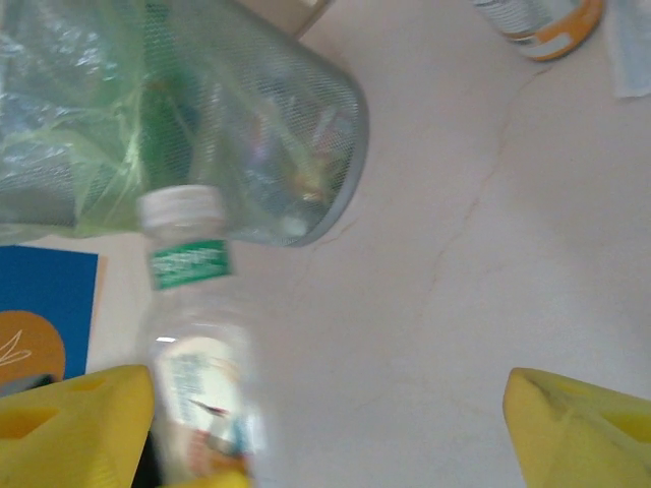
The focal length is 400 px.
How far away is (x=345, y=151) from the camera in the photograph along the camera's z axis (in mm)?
375

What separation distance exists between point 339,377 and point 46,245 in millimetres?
579

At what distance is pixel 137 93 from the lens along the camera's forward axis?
9.64 inches

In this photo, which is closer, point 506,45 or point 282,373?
point 506,45

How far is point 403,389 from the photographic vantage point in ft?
1.042

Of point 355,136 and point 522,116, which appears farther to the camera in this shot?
point 355,136

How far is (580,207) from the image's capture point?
23.7 cm

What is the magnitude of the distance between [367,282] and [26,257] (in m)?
0.597

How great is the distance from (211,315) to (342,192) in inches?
9.30

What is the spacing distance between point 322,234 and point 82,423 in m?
0.359

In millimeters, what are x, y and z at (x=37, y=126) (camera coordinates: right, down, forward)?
(-158, -65, 219)

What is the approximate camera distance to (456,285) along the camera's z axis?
0.968 feet

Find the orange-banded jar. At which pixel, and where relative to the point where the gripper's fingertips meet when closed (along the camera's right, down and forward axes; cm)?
[534, 20], offset (11.9, -16.1, 13.2)

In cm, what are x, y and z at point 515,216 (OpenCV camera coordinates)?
(12.9, -1.9, 26.8)

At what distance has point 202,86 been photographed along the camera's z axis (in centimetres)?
27.7

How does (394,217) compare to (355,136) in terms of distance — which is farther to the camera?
(355,136)

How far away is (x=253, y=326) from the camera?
0.510 m

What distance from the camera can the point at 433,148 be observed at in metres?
0.329
